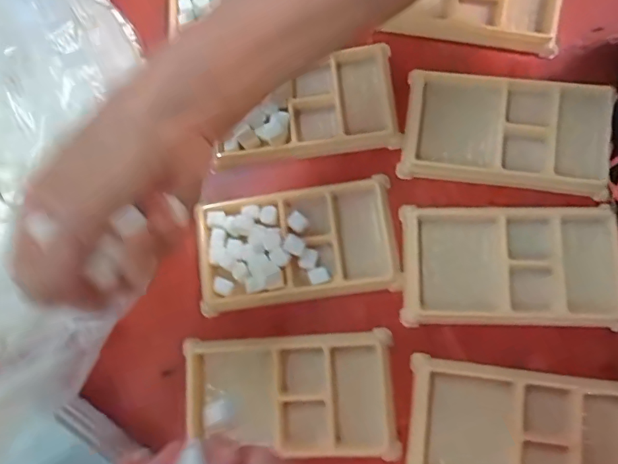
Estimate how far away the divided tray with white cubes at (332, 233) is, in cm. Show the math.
Opposite edges: (198, 260), (395, 231)
Actual span ≈ 13.5 cm
Span in pixels = √((395 − 198)² + (260 − 231)²) = 199 px
Focal length ≈ 480 px
Distance = focal length × actual span / span in pixels = 480 × 13.5 / 199 = 32.6 cm
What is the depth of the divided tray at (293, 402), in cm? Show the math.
Opposite edges: (185, 406), (393, 394)
Actual span ≈ 13.4 cm
Span in pixels = √((393 − 185)² + (406 − 394)²) = 208 px
Distance = focal length × actual span / span in pixels = 480 × 13.4 / 208 = 30.9 cm
